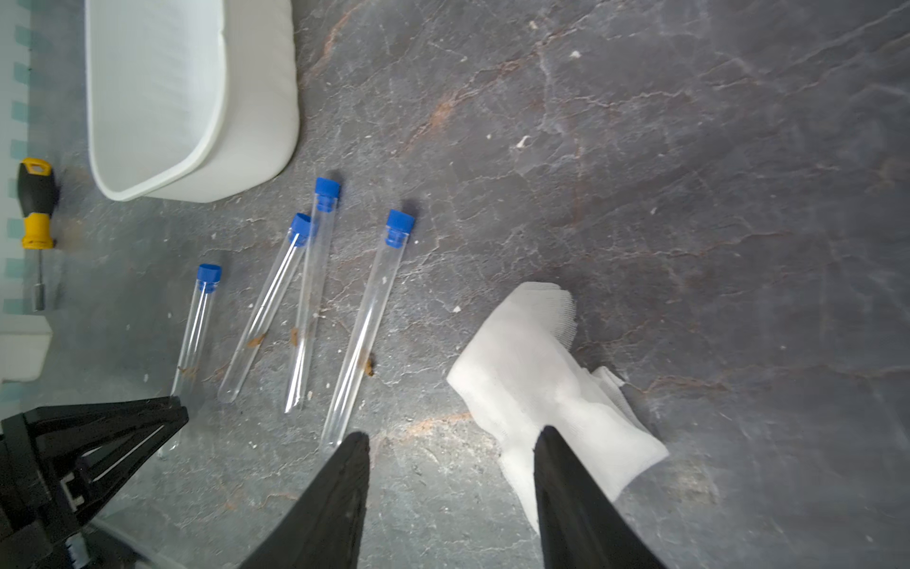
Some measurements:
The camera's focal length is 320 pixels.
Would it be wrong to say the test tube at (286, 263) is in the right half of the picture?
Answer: yes
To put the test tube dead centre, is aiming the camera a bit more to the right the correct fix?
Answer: no
